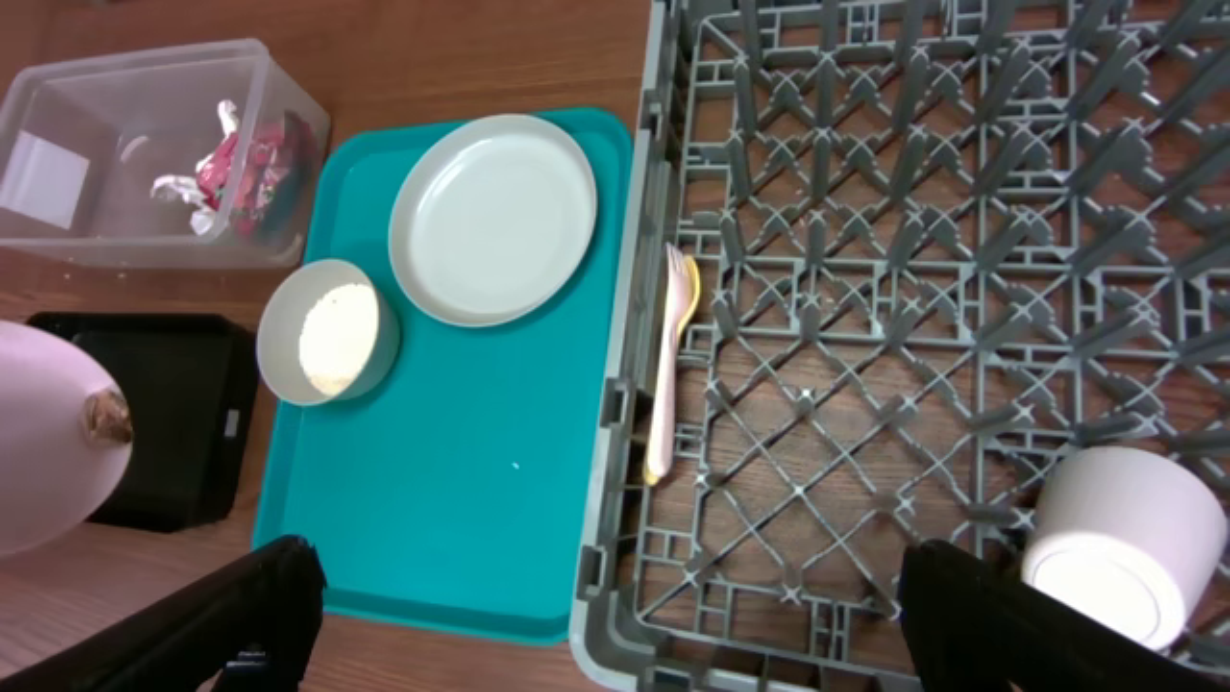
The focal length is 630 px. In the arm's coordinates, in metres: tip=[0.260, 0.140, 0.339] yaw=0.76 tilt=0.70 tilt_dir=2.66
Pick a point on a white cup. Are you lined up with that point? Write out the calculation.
White cup: at (1129, 537)
Where the gripper would land, going straight down: (744, 507)
Offset right in the picture ≈ 0.167 m
Offset up in the picture ≈ -0.007 m
Picture right, in the arm's axes = (cos(yaw), sin(yaw)) = (cos(0.76), sin(0.76)) = (0.725, 0.689)
Picture up, in the arm's axes = (-sin(yaw), cos(yaw)) = (-0.689, 0.725)
Move = offset right * picture right + offset up * picture up = 0.167 * (0.725, 0.689) + (-0.007) * (-0.689, 0.725) = (0.126, 0.110) m
Target = tip + move = (0.260, 0.140) + (0.126, 0.110) = (0.386, 0.250) m
Length of the move = sqrt(0.126^2 + 0.110^2) = 0.167 m
Lined up (within 0.02 m)? 0.167 >= 0.02, so no
